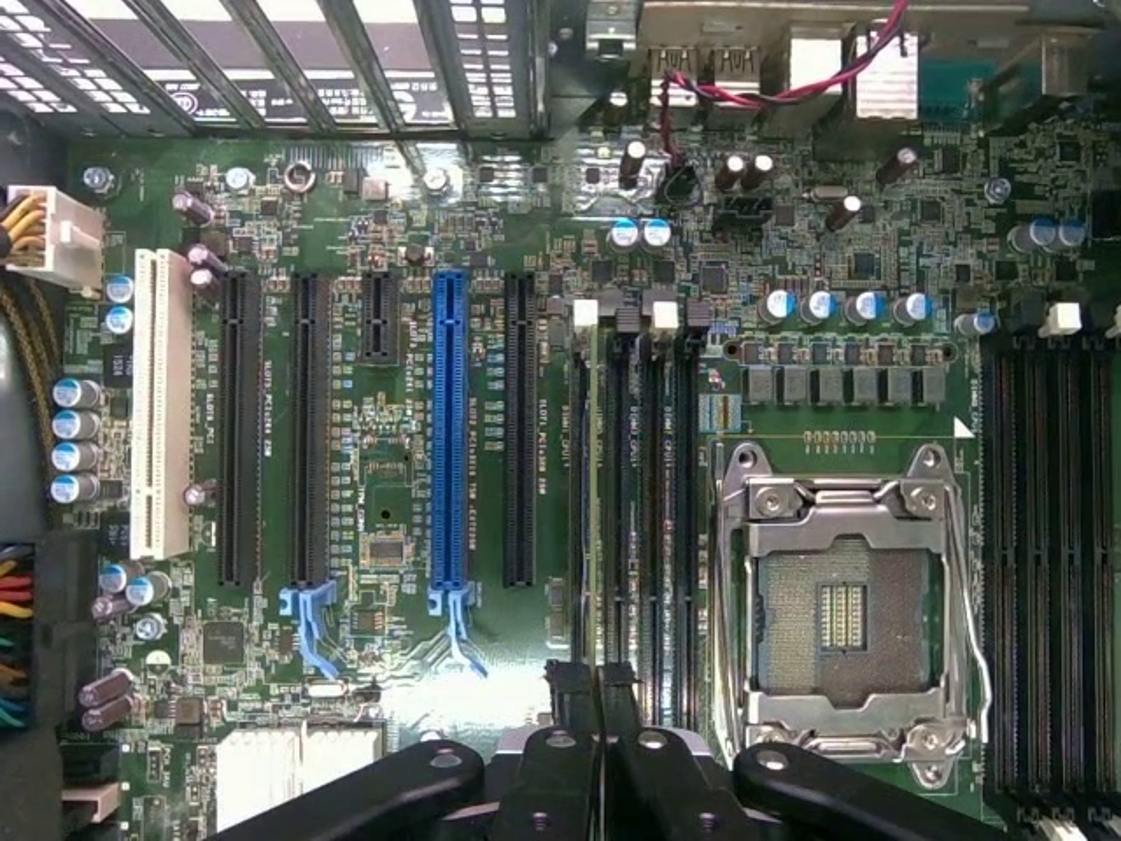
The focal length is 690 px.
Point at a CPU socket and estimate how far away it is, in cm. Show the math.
Location: (841, 607)
Edges: (711, 613), (974, 616)
Size in the image = sqrt((974 - 711)**2 + (616 - 613)**2) = 263 px
Physical size ~ 7.9 cm
Distance from the camera = focal length * physical size / size in the image = 690 * 7.9 / 263 = 20.7 cm
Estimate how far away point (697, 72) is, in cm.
19.6
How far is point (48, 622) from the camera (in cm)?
18.4
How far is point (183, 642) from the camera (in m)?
0.204
